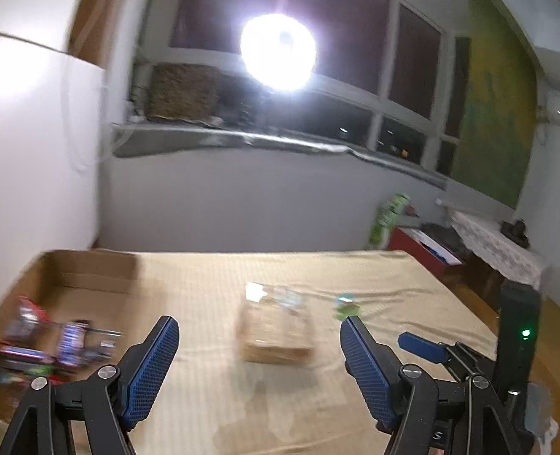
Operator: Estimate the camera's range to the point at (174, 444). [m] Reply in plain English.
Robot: The point at (174, 444) appears at a camera distance of 0.148 meters.
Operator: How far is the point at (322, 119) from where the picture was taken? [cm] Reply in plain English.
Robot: The camera is separated from the point at (322, 119) by 162.0 centimeters.
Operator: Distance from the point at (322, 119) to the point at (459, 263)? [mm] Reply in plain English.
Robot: In the real scene, the point at (459, 263) and the point at (322, 119) are separated by 1231 millimeters, point to point.
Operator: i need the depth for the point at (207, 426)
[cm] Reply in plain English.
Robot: The point at (207, 426) lies at roughly 17.5 centimeters from the camera.
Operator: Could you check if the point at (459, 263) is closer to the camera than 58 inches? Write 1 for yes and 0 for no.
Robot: 1
